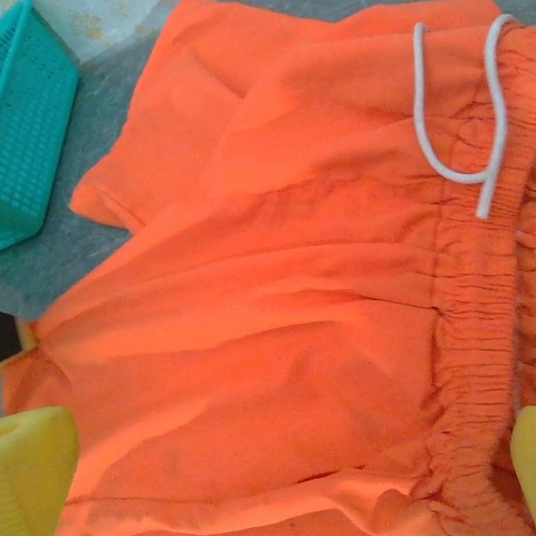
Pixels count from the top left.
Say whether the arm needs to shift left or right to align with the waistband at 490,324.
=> Right.
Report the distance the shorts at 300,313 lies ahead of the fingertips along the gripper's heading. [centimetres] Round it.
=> 16 cm.
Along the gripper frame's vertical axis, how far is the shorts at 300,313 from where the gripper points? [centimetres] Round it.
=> Down 7 cm.
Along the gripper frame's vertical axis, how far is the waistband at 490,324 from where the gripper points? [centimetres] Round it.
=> Down 5 cm.
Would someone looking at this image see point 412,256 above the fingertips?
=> Yes.
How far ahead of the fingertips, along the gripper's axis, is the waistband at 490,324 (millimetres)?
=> 118 mm.
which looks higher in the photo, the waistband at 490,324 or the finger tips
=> The waistband at 490,324.
